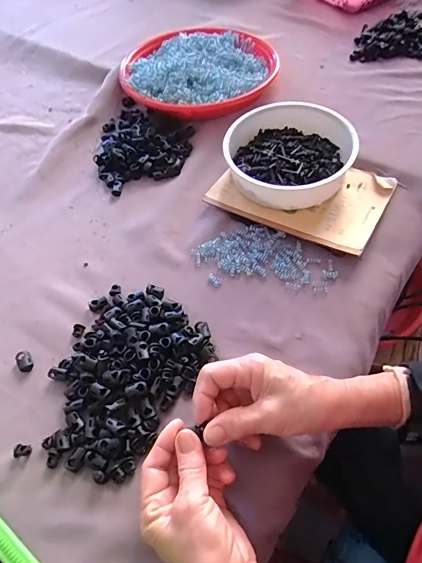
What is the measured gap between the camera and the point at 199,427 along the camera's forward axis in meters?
0.310

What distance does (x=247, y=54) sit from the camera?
67.9cm

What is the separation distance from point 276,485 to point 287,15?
874mm

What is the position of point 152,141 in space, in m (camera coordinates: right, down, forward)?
(-0.084, -0.201, 0.576)

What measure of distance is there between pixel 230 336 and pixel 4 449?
234mm

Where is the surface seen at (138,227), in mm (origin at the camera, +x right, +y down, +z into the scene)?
(-92, -69, 508)

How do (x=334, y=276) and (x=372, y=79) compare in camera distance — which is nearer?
(x=334, y=276)

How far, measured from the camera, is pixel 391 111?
0.608 meters

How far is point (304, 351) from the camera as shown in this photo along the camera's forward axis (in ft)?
1.302

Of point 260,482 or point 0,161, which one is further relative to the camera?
point 0,161

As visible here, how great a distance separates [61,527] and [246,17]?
36.13 inches

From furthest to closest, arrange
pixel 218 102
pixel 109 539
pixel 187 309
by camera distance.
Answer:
pixel 218 102
pixel 187 309
pixel 109 539

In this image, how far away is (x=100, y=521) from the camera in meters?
0.313

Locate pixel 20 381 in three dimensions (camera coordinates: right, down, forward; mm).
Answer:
(-191, 100, 396)

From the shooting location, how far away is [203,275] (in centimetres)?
45.9

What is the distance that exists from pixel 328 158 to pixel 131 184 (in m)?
0.272

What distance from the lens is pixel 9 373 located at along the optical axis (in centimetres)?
40.2

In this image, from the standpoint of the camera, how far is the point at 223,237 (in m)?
0.488

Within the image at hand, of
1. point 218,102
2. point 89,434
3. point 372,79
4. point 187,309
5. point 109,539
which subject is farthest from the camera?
point 372,79

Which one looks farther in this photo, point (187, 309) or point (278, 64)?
point (278, 64)

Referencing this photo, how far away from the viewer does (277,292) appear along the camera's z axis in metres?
0.439

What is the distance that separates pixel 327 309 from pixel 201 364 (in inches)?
5.83

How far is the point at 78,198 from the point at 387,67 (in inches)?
22.23
